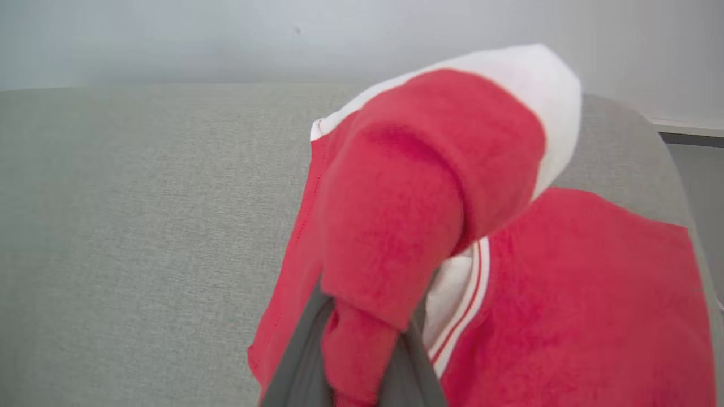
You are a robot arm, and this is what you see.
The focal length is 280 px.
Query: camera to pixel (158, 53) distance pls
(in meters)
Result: approximately 0.572 m
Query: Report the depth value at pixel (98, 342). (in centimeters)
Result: approximately 21.3 cm
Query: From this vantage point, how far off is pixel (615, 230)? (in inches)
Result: approximately 7.3 in
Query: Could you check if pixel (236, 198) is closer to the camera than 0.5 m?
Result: yes
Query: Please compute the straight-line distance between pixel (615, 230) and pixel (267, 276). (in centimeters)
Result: approximately 25.1 cm
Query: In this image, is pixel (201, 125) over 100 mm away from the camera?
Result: yes
